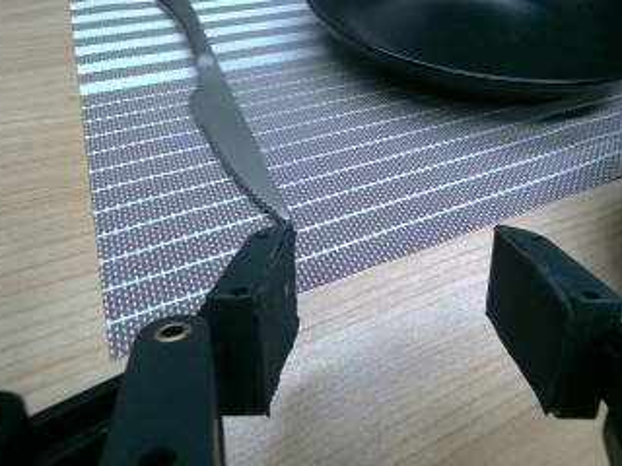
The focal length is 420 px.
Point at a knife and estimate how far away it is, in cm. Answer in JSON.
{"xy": [228, 125], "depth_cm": 19.3}
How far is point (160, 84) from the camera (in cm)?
21.7
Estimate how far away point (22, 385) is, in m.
0.11
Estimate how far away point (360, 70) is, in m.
0.24
